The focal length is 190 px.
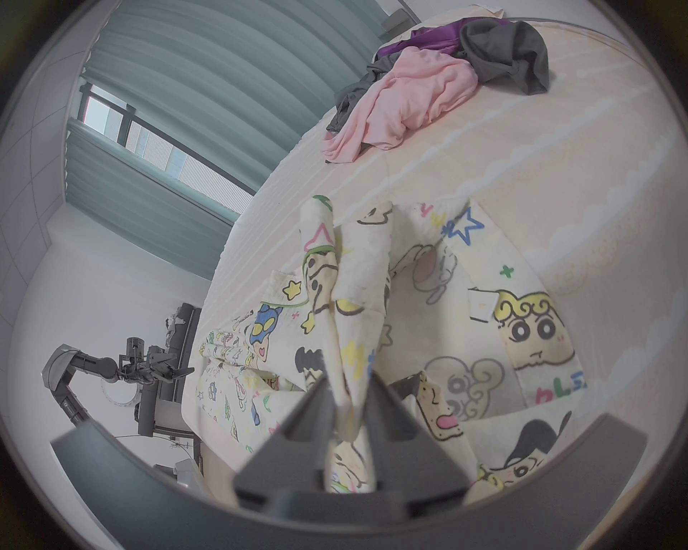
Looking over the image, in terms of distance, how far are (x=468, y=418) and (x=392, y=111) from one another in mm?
295

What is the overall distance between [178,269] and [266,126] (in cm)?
220.2

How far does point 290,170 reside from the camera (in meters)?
0.636

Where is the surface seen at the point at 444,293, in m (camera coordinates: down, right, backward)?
(0.012, 0.064, -0.108)

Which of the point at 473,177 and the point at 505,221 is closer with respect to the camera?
the point at 505,221

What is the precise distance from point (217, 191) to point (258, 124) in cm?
79.1

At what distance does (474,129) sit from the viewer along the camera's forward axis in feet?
0.444

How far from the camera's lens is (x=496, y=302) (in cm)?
7.9

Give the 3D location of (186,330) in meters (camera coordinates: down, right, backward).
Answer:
(0.658, -1.854, -1.731)

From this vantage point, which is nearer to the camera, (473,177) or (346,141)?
(473,177)

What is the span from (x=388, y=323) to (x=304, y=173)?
0.473 m

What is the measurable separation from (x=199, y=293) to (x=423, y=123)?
2938 mm

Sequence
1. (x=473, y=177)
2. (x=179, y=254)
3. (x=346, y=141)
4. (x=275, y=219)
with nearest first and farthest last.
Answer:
(x=473, y=177) → (x=346, y=141) → (x=275, y=219) → (x=179, y=254)

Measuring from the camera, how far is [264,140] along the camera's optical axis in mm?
1221

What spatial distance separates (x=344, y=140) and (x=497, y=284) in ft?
1.031

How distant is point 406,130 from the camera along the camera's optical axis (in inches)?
8.51

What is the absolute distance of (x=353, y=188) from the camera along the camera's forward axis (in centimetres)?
23.9

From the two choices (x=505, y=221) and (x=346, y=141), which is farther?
(x=346, y=141)

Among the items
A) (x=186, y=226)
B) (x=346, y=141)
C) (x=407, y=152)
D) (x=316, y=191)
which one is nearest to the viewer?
(x=407, y=152)

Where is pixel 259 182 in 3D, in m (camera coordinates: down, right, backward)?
(-0.845, -0.773, -1.503)

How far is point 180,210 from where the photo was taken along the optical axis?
4.822 feet

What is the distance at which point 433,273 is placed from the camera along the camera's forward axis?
0.120 metres

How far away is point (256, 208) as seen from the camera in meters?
0.816
